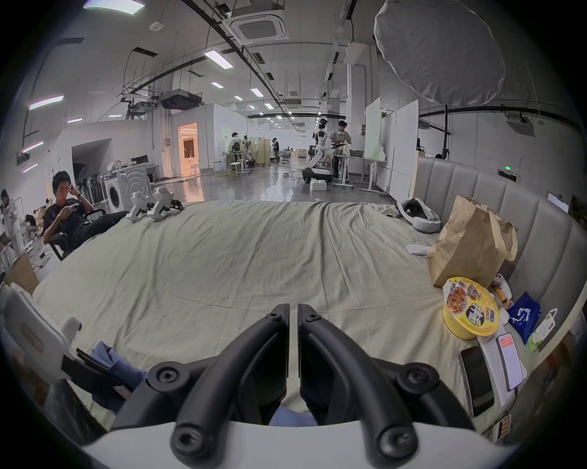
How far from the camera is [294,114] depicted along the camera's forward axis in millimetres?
5846

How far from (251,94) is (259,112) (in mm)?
904

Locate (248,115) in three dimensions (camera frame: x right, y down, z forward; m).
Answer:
(-1.864, -4.992, 5.994)

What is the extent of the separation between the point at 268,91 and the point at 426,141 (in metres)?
6.999

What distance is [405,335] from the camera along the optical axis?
26.1 cm

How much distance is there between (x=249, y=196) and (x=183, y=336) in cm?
317.2

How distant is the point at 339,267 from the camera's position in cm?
46.4

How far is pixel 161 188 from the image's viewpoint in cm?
77.5

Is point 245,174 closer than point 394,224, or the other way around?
point 394,224

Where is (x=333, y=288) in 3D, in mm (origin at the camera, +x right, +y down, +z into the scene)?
(93, 126, 392)

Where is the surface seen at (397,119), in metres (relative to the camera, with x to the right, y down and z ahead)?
(1.922, -2.124, 2.367)

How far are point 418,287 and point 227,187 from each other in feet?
14.119

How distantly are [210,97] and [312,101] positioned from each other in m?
4.217

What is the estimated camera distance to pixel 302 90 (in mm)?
5526

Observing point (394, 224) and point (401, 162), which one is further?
point (401, 162)

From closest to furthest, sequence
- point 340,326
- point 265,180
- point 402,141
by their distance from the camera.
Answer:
point 340,326, point 402,141, point 265,180

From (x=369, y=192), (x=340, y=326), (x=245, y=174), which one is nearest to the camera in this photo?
(x=340, y=326)

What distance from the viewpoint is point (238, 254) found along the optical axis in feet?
1.678

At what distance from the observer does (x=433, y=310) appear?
0.298 metres

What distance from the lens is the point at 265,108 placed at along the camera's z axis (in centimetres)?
585.5

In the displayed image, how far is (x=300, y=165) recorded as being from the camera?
6.101 metres

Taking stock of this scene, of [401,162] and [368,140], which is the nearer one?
[401,162]

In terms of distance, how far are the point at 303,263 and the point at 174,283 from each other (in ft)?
1.171
